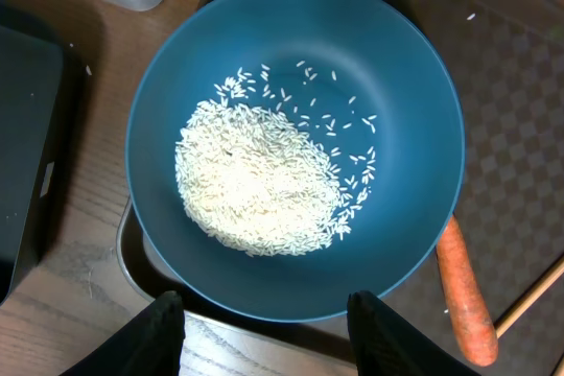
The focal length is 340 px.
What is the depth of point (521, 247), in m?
0.272
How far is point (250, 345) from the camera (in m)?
0.270
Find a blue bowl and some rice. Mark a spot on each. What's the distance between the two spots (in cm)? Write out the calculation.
Blue bowl: at (401, 124), depth ≈ 23.3 cm
Rice: at (255, 183), depth ≈ 23.6 cm
Offset in the image plane ≈ 10.8 cm
Depth offset = 23.6 - 23.3 = 0.3 cm
Total distance = √(offset in the image plane² + depth offset²) = √(10.8² + 0.3²) = 10.8 cm
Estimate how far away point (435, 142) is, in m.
0.216
